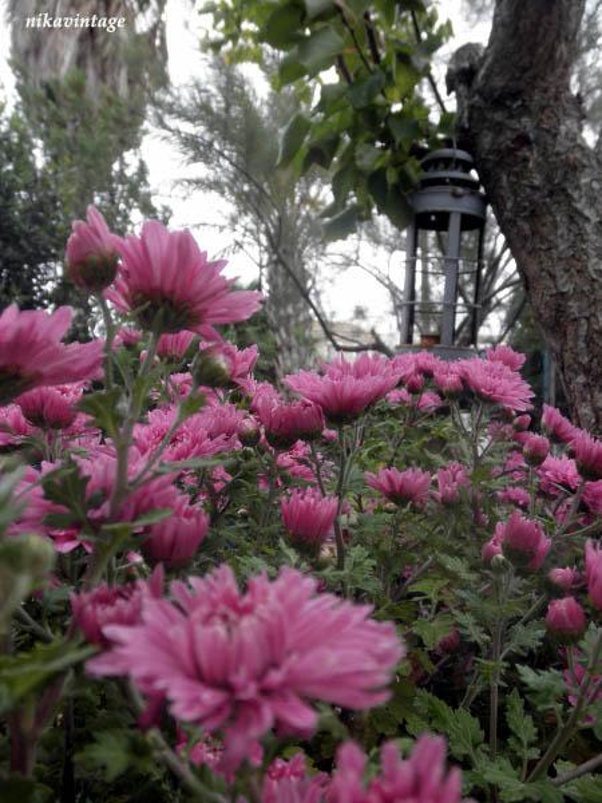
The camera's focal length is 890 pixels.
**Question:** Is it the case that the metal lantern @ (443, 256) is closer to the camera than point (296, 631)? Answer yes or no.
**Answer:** no

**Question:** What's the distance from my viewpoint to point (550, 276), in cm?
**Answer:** 104.2 centimetres

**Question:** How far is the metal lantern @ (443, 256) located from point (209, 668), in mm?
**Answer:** 1127 millimetres

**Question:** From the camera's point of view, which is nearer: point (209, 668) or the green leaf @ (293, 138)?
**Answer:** point (209, 668)

